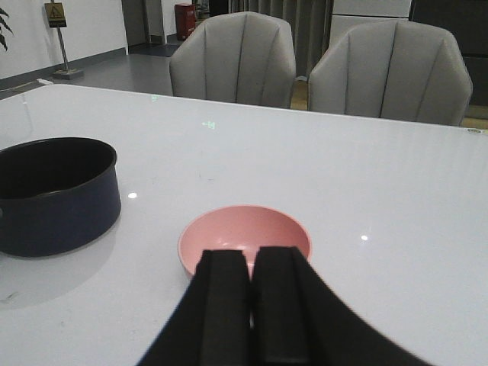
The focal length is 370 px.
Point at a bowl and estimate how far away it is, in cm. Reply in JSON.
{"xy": [246, 228], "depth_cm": 44.1}
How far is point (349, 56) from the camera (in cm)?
123.8
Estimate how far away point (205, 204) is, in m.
0.550
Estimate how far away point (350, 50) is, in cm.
123.5
